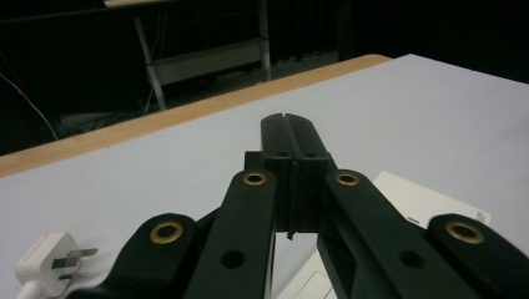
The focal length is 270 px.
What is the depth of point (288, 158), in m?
0.09
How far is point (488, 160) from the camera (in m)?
0.29
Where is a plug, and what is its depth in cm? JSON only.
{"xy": [49, 265], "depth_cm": 18.7}
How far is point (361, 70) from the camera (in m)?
0.53
